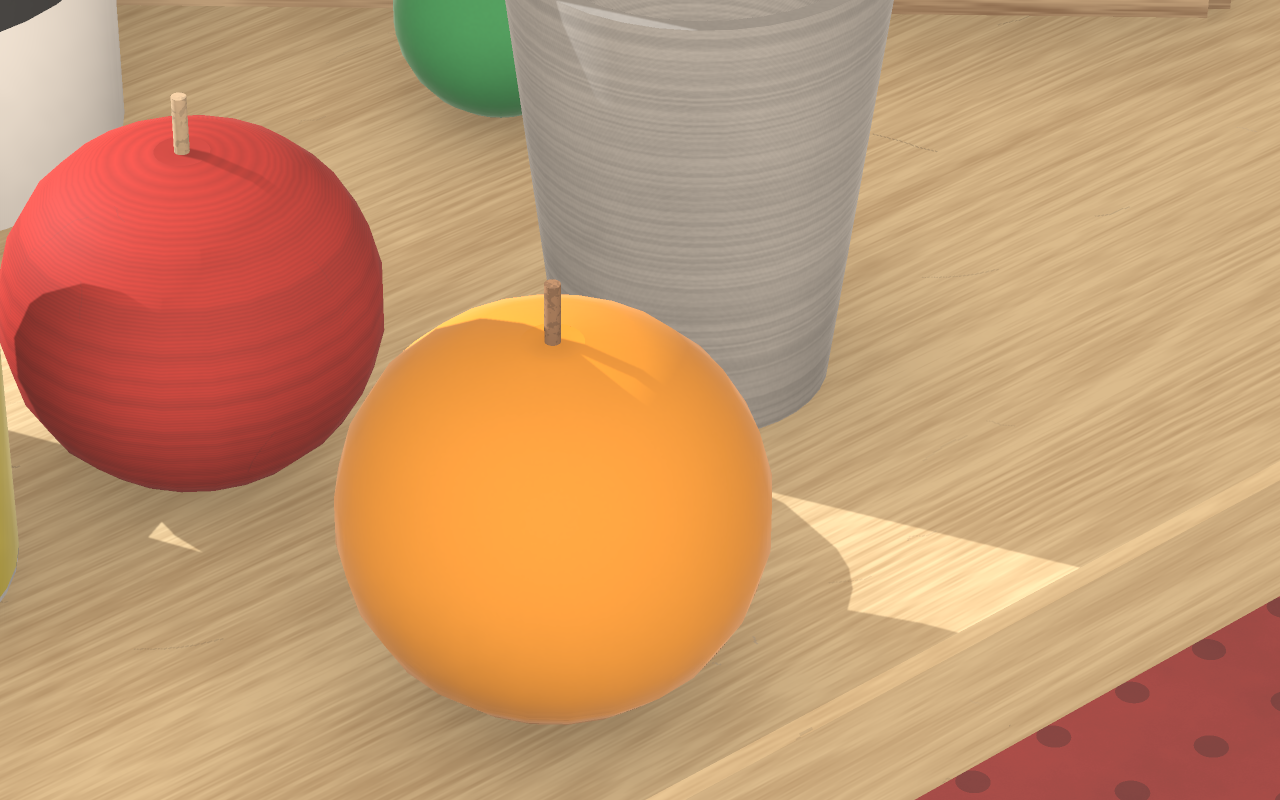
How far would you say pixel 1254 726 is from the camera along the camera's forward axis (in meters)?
2.103

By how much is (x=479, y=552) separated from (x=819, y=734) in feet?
0.236

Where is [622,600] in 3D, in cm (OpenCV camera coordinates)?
(-0.3, 2.9, 62.7)

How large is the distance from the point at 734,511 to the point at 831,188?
84mm

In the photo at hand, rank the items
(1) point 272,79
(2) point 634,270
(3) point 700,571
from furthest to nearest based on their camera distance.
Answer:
1. (1) point 272,79
2. (2) point 634,270
3. (3) point 700,571

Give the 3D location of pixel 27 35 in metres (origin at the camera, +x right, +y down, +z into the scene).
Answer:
(-0.108, -0.064, 0.760)

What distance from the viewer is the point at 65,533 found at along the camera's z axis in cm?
70.1

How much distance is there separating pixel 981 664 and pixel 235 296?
0.132m

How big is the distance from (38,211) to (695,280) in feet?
0.350

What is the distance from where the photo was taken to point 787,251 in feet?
2.306

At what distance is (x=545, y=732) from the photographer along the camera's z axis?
0.660m

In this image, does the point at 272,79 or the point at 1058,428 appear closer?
the point at 1058,428

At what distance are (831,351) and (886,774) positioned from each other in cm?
9.3

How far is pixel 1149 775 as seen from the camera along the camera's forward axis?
6.798ft

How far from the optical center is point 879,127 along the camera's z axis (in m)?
0.807

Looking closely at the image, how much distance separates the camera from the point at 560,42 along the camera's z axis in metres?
0.681

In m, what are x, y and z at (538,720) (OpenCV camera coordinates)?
(-0.015, 0.048, 0.647)

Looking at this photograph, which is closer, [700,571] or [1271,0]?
[700,571]

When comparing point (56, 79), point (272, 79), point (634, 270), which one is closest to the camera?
point (634, 270)

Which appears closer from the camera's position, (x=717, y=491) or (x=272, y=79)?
(x=717, y=491)

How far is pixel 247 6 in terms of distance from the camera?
0.843 m

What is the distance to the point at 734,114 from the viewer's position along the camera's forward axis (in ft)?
2.229

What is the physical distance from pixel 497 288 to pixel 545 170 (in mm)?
60
